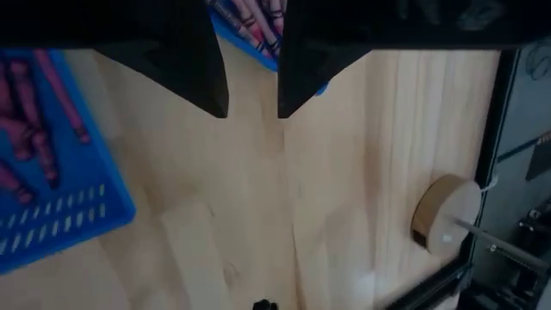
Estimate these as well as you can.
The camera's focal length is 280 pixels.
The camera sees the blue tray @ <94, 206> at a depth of 19.1 cm.
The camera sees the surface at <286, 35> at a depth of 7.9 cm.
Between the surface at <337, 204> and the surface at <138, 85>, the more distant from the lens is the surface at <337, 204>.
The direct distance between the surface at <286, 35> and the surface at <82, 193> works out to 20.0 cm.
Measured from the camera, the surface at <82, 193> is 20.2 cm away.
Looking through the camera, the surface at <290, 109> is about 9.5 cm away.
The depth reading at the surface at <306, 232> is 34.7 cm.
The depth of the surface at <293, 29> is 6.5 cm.
